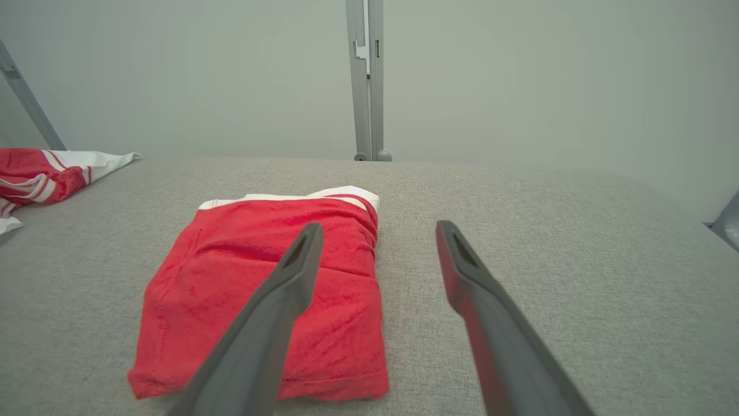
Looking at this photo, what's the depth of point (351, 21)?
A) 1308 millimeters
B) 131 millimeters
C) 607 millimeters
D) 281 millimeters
C) 607 millimeters

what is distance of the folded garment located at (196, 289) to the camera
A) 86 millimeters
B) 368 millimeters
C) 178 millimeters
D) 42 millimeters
C) 178 millimeters

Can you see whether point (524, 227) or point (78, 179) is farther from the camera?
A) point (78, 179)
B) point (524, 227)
A) point (78, 179)

